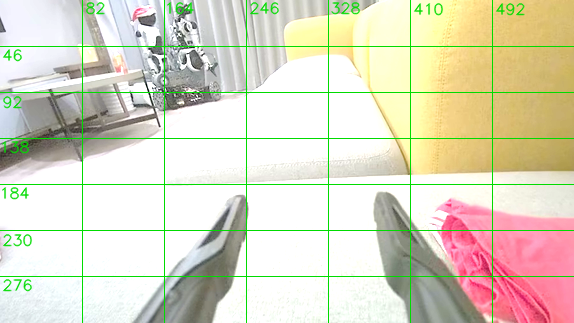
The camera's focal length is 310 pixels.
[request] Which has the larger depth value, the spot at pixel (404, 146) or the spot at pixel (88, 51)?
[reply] spot at pixel (88, 51)
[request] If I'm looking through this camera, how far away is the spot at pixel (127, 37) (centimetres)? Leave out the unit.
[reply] 374.9
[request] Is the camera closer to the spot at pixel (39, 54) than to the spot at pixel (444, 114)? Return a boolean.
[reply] false
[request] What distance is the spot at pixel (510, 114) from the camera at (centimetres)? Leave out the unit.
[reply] 49.2
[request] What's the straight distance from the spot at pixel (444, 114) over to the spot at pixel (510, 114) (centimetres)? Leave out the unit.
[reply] 10.3
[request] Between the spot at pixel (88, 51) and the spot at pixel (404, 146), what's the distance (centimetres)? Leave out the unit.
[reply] 317.0
